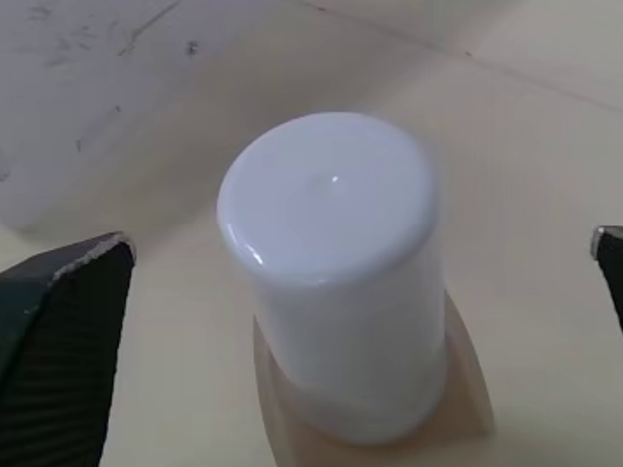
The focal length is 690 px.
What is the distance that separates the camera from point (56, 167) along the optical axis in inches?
8.47

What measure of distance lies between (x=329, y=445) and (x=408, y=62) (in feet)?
0.543

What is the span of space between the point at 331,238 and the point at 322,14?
207 mm

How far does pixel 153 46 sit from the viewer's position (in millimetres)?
225

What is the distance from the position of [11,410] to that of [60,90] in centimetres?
16.0

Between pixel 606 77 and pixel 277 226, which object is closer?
pixel 277 226

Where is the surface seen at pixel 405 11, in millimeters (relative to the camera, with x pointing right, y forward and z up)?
(35, 252, 84)

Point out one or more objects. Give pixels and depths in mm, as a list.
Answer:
- white cap (336, 299): 72 mm

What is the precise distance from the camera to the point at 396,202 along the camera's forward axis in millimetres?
72

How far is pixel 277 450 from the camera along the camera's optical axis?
0.107 meters

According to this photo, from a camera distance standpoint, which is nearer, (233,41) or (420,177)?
(420,177)

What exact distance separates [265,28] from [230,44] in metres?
0.015

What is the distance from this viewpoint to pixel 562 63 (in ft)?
0.737

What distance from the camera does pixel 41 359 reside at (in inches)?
2.67

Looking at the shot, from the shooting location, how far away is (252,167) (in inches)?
3.03

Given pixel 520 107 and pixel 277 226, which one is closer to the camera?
pixel 277 226

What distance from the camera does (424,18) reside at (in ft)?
0.814

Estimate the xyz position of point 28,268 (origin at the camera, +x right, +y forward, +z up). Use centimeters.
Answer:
(-3.2, 7.7, -0.4)
